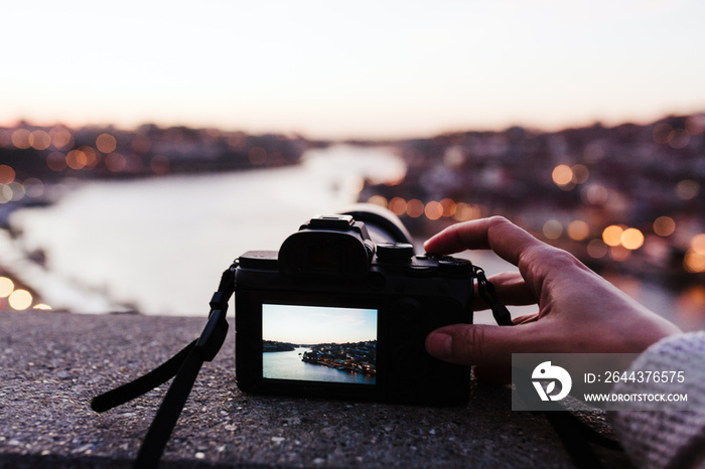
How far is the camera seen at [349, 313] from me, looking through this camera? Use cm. 28.8 cm.
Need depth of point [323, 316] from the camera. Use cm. 28.9 cm.
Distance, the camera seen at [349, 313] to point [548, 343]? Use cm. 9.9 cm.
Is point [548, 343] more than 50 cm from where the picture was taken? No.
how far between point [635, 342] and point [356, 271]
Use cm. 13.3 cm.
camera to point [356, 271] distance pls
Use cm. 28.2 cm.
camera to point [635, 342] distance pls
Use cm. 24.7 cm.
